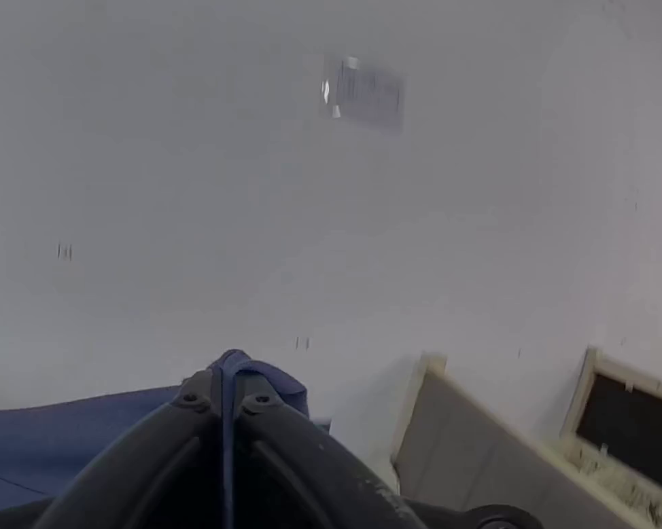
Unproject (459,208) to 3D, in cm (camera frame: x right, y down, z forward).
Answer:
(36.4, -14.6, 104.8)

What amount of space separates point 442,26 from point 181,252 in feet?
3.14

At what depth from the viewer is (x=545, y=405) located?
1292 mm

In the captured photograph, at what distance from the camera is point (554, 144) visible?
44.88 inches

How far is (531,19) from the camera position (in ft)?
3.50

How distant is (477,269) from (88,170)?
3.500 ft

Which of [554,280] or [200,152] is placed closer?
[200,152]

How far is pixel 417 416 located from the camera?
937 millimetres

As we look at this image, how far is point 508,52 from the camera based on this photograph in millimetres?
1046

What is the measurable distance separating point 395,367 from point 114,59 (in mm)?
1079

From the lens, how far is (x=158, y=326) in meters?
0.85

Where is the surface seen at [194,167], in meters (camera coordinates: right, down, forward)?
(-0.308, -0.221, 0.820)

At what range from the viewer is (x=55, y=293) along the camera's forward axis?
756mm

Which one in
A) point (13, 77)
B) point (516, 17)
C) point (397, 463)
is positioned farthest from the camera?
point (516, 17)

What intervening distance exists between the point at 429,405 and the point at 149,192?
0.84 metres

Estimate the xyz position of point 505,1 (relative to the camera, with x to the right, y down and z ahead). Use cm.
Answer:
(64.2, -82.6, 102.5)

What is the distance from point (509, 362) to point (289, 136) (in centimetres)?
98.3

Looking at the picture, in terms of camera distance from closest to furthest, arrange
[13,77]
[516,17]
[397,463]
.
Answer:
1. [13,77]
2. [397,463]
3. [516,17]

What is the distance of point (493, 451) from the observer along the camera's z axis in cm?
65.7

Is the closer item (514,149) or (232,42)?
(232,42)

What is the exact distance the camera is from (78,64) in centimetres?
68.5

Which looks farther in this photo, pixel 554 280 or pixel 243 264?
pixel 554 280

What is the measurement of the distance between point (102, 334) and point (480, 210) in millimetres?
1059
